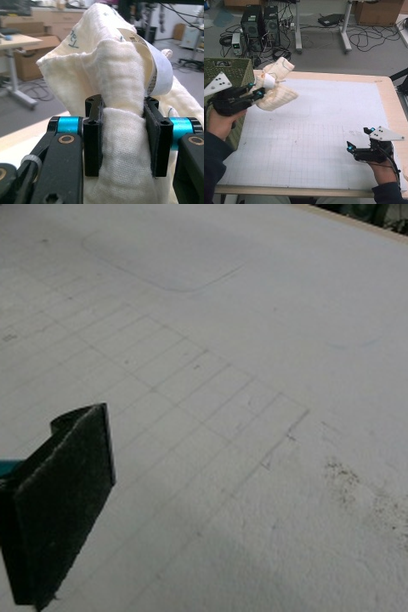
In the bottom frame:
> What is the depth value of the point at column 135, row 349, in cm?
roughly 24.4 cm
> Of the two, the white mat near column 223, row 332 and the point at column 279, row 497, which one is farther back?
the white mat near column 223, row 332
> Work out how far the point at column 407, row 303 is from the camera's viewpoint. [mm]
roughly 285 mm
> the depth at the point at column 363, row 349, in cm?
roughly 24.6 cm
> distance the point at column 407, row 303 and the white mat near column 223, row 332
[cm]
roughly 15.4 cm
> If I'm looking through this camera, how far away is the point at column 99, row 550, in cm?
roughly 15.7 cm
